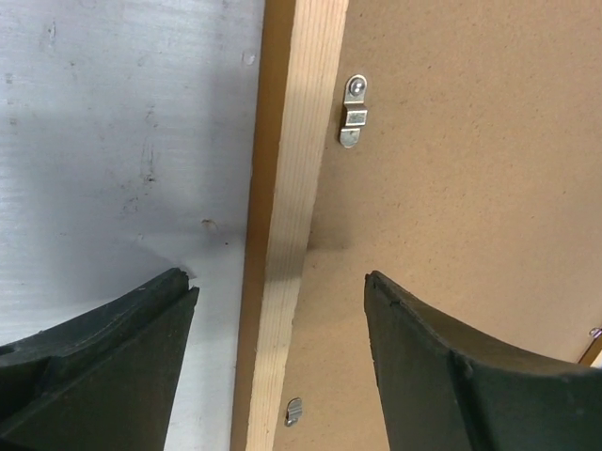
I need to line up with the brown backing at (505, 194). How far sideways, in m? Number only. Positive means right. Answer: +0.109
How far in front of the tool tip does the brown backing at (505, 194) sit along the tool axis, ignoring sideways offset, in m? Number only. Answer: 0.057
